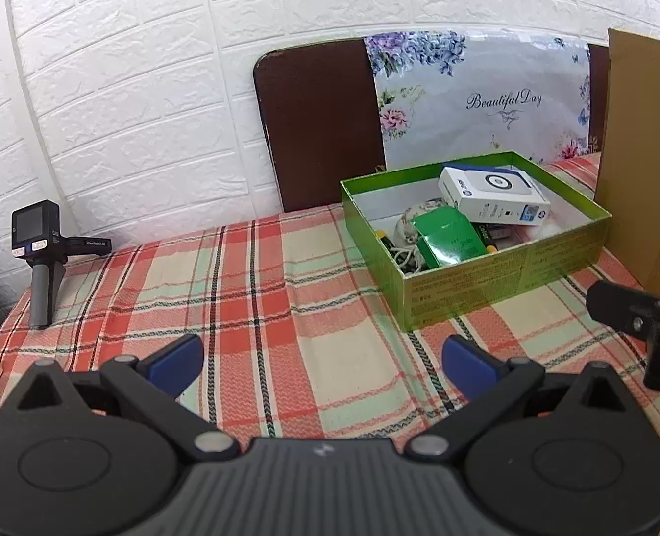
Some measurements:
[request] Distance from the green open box at (507, 274) to pixel (579, 238)?
[reply] approx. 104 mm
[request] How far does the camera sit from the green open box at (507, 274)?
[reply] approx. 326 mm
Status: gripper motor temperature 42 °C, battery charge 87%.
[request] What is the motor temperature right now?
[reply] The gripper motor temperature is 42 °C.
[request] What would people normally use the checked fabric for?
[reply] Covering and protecting a surface
[request] From where the camera sits, does the grip at (39, 255) lie nearer than the green packet at (449, 235)?
[reply] no
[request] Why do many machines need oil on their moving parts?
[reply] Oil reduces friction, so the parts move smoothly and wear out more slowly.
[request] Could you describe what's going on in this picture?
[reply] A black gripper with blue pads faces a surface covered in a plaid cloth. An open container holding assorted small items sits on the right, and a dark handheld device with a screen stands on the left. Behind them is a white brick-patterned wall.
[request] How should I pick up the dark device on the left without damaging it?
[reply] Hold its handle and avoid pressing the screen
[request] distance from the green packet at (449, 235) to the grip at (39, 255)?
[reply] approx. 534 mm
